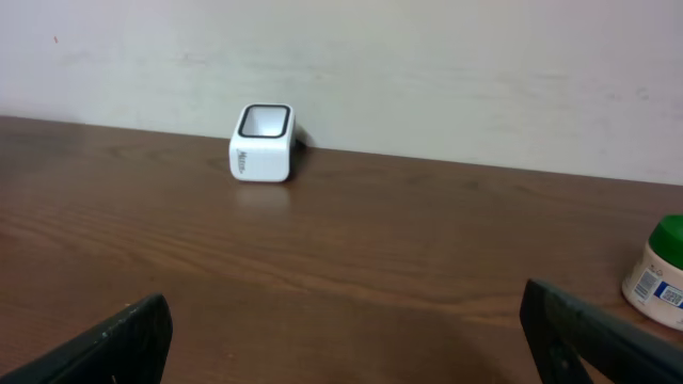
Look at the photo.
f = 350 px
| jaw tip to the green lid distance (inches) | 14 |
